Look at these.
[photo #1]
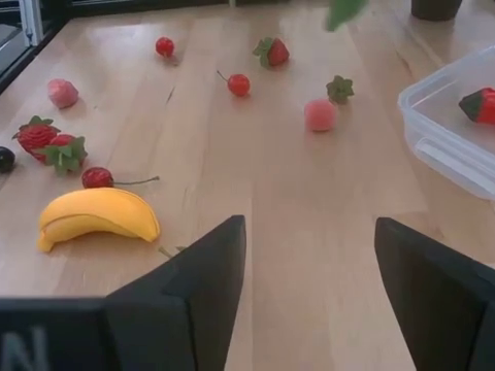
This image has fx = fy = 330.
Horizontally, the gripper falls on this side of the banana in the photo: right
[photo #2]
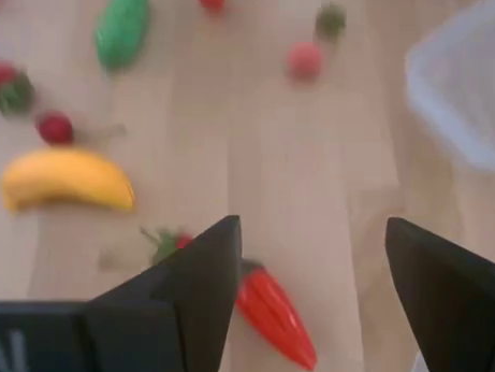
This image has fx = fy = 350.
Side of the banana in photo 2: left.
